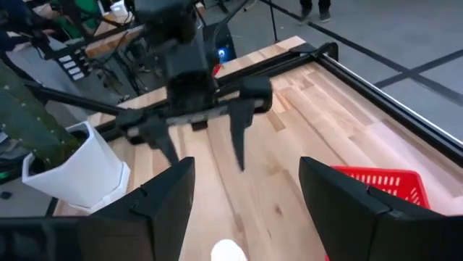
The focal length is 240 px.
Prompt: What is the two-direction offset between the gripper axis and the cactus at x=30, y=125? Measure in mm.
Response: left by 325 millimeters and down by 68 millimeters

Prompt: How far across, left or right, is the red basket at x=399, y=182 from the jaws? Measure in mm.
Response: right by 220 millimeters

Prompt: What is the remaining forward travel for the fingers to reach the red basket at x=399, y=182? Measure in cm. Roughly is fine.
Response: 18 centimeters

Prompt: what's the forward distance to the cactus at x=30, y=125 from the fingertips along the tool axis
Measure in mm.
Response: 247 millimeters

